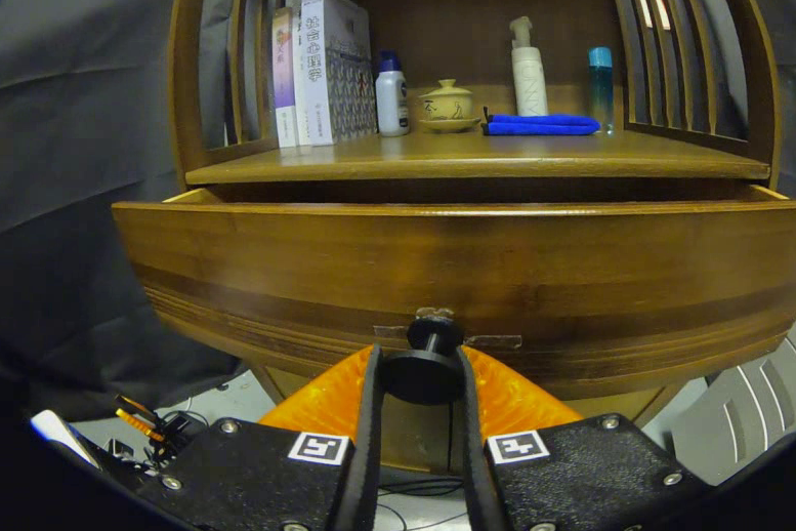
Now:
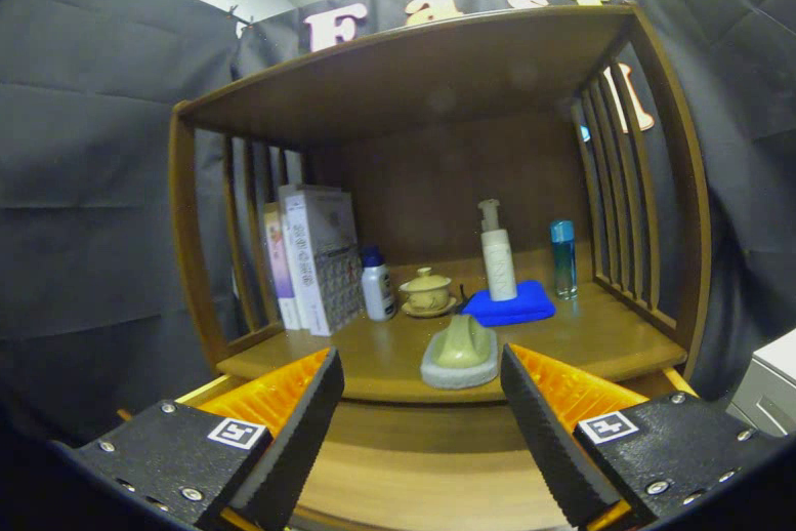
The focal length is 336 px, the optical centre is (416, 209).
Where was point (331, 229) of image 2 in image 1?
[346, 33]
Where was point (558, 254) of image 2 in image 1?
[594, 82]
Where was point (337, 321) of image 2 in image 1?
[342, 130]
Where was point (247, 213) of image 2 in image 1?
[255, 17]
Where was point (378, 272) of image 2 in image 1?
[395, 77]
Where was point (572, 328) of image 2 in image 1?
[620, 146]
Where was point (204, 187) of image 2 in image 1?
[203, 46]
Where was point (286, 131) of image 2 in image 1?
out of view
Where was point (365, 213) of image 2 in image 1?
[381, 39]
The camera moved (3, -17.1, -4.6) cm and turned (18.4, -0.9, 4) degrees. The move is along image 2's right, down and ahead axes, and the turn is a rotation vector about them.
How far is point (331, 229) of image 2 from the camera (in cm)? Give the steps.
Same point in image 1: (346, 33)
Lens distortion: too large to triangulate
Depth by eye ~ 53.5 cm
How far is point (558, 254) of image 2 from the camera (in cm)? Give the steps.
Same point in image 1: (594, 82)
Lens distortion: too large to triangulate
Depth by eye ~ 49.0 cm
